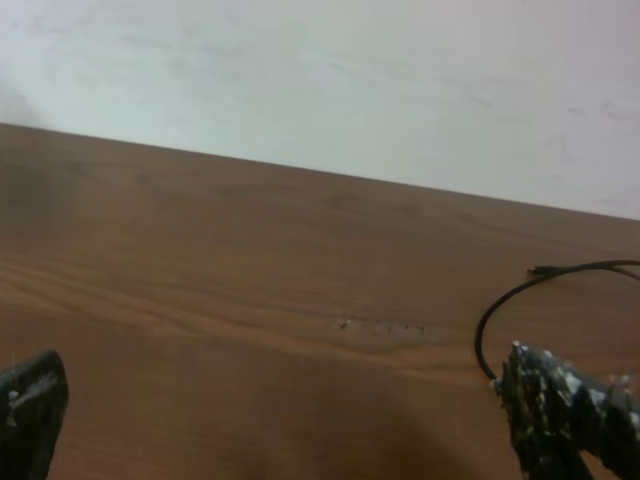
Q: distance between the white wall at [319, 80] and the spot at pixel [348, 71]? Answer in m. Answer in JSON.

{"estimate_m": 0.038}

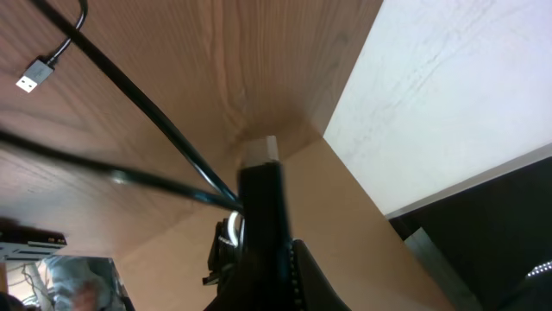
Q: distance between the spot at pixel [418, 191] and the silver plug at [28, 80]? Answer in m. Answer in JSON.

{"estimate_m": 0.780}

